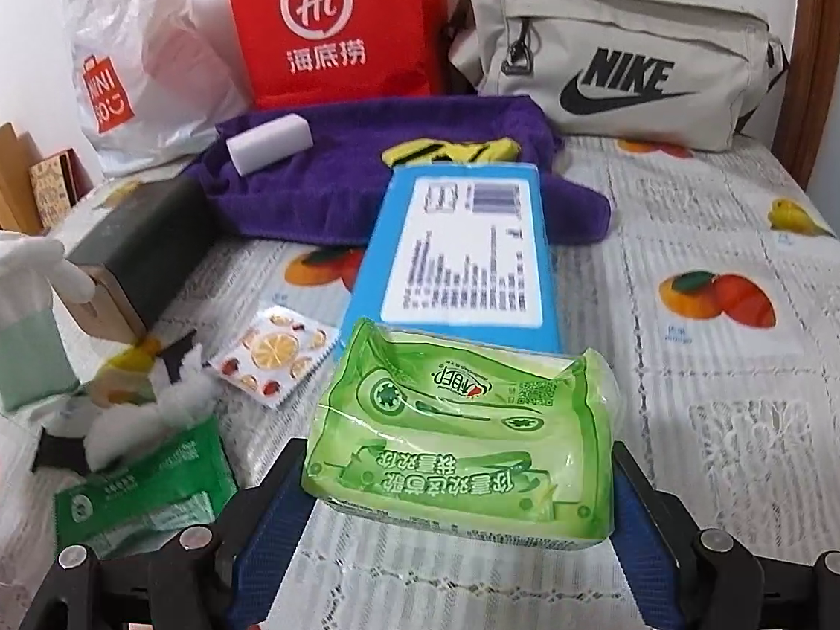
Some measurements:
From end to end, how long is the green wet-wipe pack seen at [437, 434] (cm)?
7.1 centimeters
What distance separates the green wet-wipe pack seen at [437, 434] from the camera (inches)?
4.1 inches
